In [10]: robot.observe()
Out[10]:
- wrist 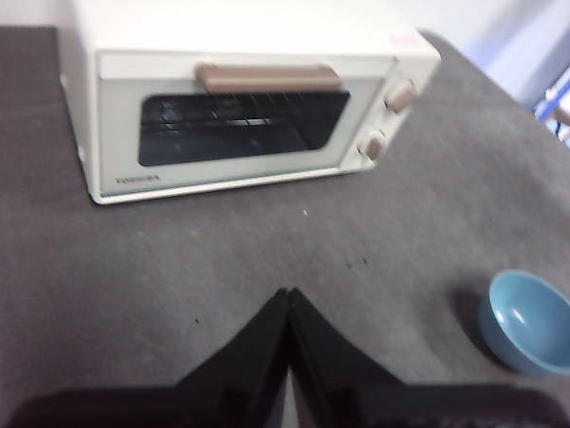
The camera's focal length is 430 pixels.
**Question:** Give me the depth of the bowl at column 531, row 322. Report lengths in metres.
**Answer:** 0.506 meters.

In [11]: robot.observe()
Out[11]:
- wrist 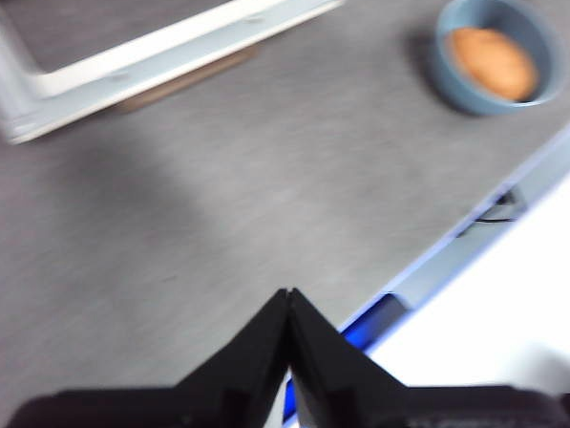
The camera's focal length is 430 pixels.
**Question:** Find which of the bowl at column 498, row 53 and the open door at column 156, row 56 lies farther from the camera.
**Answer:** The bowl.

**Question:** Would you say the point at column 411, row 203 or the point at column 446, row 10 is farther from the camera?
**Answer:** The point at column 446, row 10.

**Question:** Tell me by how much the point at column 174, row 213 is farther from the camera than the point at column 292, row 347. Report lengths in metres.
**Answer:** 0.237 meters.

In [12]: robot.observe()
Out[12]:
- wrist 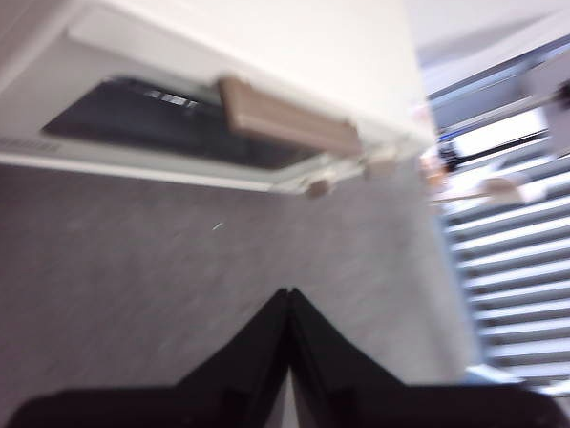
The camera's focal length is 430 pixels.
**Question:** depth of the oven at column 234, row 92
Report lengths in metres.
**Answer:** 0.209 meters.

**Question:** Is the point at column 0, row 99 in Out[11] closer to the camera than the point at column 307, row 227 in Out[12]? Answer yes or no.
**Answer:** Yes.

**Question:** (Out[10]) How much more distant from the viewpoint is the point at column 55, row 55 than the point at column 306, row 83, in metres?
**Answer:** 0.213 meters.

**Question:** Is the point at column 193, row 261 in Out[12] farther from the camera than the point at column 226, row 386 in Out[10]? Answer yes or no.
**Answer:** Yes.

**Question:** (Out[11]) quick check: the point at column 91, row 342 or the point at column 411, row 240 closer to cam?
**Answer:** The point at column 91, row 342.

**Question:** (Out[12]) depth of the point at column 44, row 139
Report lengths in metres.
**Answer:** 0.252 meters.

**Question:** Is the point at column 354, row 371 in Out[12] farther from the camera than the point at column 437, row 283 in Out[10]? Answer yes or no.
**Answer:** No.

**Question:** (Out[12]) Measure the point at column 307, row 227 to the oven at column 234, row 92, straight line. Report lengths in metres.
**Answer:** 0.376 meters.

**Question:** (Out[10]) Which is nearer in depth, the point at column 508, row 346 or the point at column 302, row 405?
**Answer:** The point at column 302, row 405.

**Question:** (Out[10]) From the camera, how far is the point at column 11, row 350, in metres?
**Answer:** 0.354 meters.

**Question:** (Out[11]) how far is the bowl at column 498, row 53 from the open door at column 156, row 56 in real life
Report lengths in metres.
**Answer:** 0.308 meters.

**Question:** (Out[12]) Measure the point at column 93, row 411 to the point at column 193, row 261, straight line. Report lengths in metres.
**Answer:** 0.358 meters.

